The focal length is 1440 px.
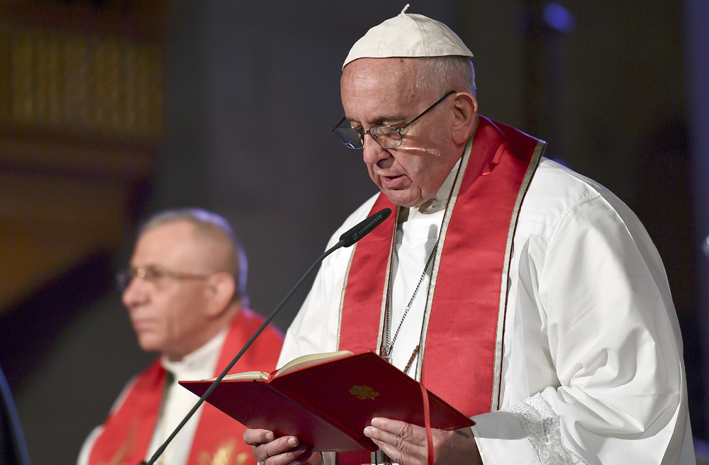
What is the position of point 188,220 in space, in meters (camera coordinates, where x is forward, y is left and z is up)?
(8.99, 1.04, 0.08)

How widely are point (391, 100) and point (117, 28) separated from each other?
5.21 meters

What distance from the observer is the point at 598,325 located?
3.86 metres

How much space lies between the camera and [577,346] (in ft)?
12.9

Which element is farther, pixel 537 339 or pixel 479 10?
pixel 479 10

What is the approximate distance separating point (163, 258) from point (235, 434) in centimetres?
141

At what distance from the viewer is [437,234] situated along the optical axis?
5.09m

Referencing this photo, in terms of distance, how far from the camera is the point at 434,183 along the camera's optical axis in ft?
16.3

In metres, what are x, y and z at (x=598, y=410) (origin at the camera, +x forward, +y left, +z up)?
(3.70, -0.63, -0.46)

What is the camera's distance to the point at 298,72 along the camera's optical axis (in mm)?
9359

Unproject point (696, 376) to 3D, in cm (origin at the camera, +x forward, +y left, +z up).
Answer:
(784, -187, -79)

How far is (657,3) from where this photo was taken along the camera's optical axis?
8297 millimetres

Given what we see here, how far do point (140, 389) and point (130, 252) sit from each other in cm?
89

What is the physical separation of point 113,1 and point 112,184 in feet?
4.11

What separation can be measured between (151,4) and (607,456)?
21.4 feet

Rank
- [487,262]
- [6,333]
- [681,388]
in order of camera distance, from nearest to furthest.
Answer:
1. [681,388]
2. [487,262]
3. [6,333]

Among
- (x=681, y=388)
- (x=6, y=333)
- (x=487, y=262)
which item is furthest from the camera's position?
(x=6, y=333)

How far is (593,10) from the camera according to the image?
28.3 ft

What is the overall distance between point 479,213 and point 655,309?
107 cm

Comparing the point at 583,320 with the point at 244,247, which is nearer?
the point at 583,320

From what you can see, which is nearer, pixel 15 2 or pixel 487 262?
pixel 487 262

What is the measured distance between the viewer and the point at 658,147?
823 cm

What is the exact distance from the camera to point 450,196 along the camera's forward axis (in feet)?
16.5
